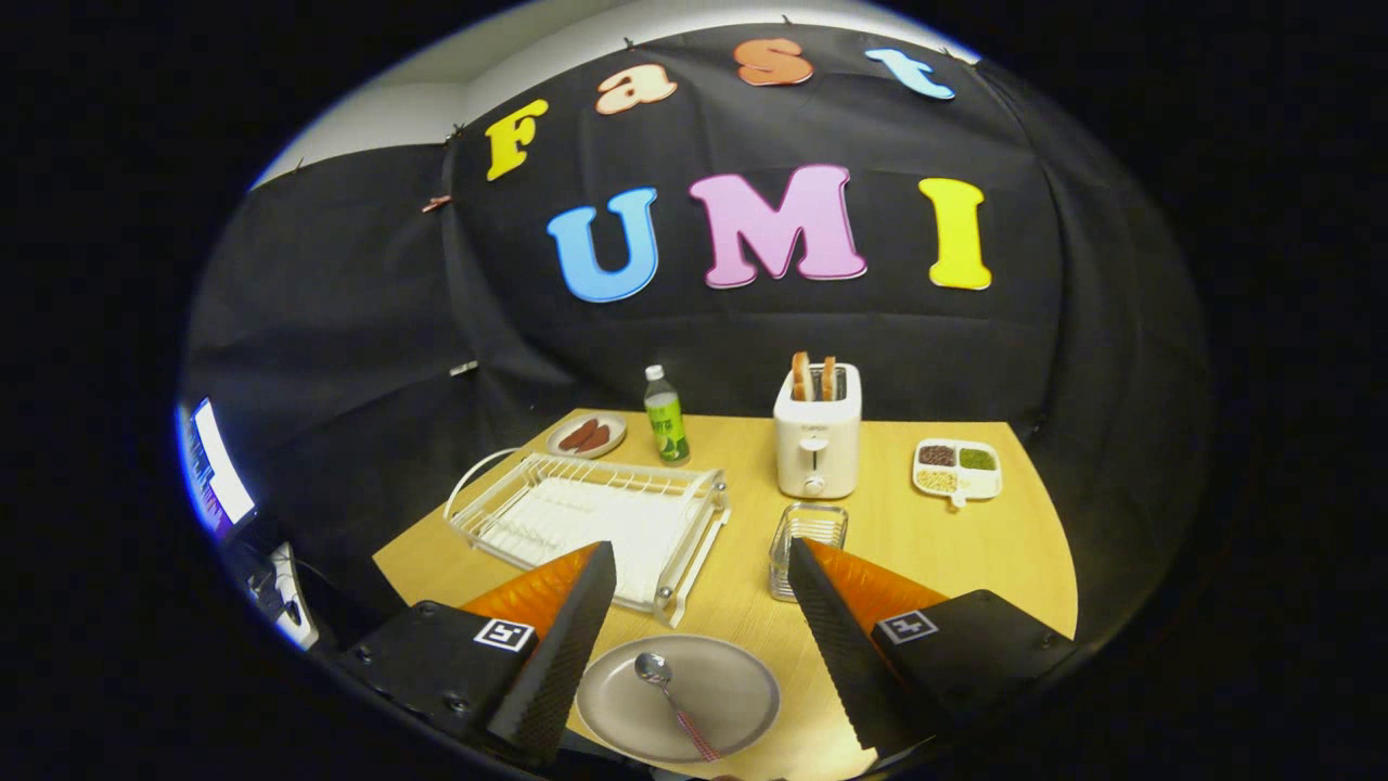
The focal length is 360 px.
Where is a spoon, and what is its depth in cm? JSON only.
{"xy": [653, 668], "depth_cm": 24.8}
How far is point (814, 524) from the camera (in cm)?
39.1
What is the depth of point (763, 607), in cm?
33.5
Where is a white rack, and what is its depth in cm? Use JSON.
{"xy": [566, 502], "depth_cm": 56.6}
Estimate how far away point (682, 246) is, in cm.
71.4
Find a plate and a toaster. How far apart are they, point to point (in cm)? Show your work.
Plate: at (614, 421), depth ≈ 83.6 cm
Toaster: at (817, 424), depth ≈ 44.9 cm
Offset in the image plane ≈ 36.4 cm
Depth offset = 83.6 - 44.9 = 38.7 cm
Total distance = √(offset in the image plane² + depth offset²) = √(36.4² + 38.7²) = 53.1 cm
